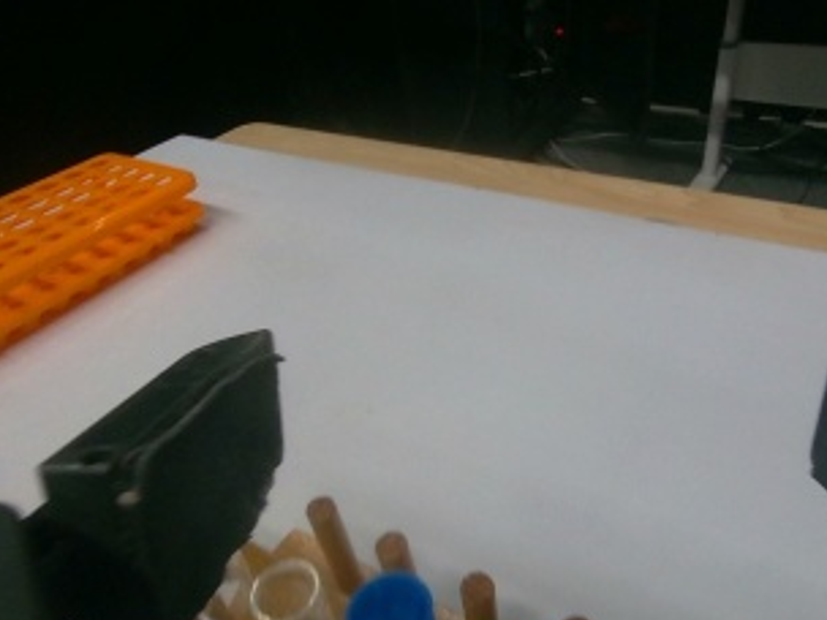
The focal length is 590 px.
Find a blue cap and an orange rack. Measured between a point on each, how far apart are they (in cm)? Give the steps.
Blue cap: pixel (393, 607), depth ≈ 11.0 cm
Orange rack: pixel (20, 256), depth ≈ 39.1 cm
Offset in the image plane ≈ 30.9 cm
Depth offset = 39.1 - 11.0 = 28.1 cm
Distance = √(offset in the image plane² + depth offset²) = √(30.9² + 28.1²) = 41.8 cm
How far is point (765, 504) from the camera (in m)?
0.256
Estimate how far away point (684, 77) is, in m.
1.948
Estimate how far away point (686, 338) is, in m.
0.341
